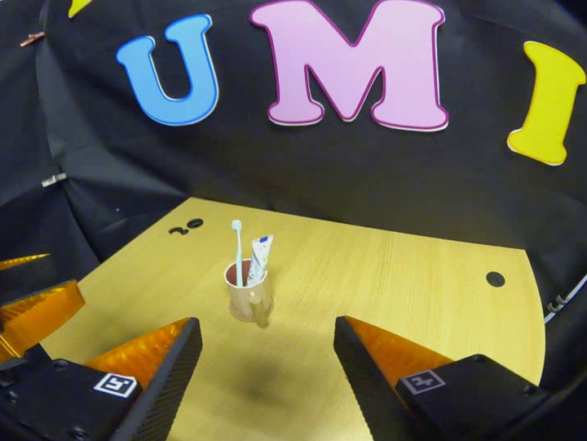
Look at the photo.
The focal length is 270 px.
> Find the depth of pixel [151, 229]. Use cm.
79 centimeters.
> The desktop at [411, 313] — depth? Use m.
0.48 meters.
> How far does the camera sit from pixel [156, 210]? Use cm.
96 centimeters.
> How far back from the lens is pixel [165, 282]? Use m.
0.59 meters.
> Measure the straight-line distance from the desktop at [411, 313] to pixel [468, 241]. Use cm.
32 centimeters.
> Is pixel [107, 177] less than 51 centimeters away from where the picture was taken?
No.
